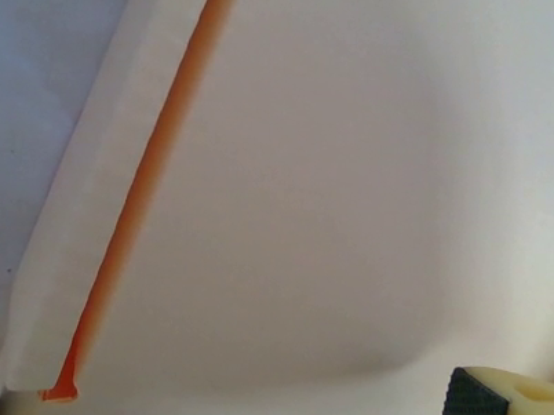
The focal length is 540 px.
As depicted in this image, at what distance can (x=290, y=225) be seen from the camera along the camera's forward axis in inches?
4.43

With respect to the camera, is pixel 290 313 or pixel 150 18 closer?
pixel 150 18

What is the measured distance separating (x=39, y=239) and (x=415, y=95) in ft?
0.278

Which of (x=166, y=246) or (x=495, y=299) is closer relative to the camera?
(x=166, y=246)

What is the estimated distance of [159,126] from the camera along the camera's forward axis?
0.317 ft

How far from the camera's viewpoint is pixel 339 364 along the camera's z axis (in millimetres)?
126

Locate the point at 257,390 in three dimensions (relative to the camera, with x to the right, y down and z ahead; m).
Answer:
(-0.005, 0.039, 0.116)

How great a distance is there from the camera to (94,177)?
93 mm

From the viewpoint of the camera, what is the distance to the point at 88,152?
0.096 metres

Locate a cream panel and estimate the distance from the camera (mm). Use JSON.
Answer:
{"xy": [364, 133], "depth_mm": 117}

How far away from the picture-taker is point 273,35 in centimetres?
10.3

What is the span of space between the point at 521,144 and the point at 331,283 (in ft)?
0.204

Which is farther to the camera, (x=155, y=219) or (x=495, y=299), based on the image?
(x=495, y=299)

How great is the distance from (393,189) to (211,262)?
45 millimetres

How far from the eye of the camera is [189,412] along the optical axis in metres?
0.109

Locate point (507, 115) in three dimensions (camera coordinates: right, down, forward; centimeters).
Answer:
(5.5, -2.2, 13.7)

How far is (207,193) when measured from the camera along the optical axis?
4.03 inches

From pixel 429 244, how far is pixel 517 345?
0.047 meters
